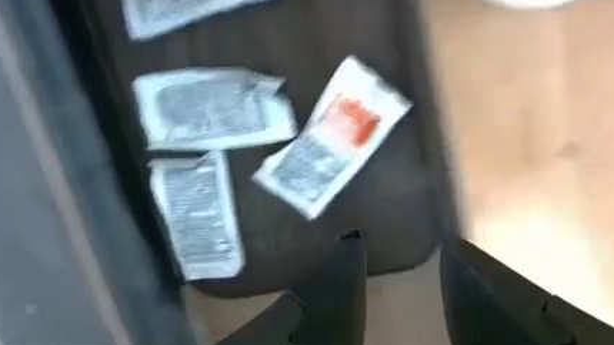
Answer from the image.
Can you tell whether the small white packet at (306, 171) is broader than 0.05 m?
No.
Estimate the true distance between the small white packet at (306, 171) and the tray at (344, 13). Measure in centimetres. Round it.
6 cm.
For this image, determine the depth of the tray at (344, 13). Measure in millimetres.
171 mm.
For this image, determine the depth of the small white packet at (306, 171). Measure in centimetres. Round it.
18 cm.
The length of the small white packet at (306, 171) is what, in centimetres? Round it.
6 cm.
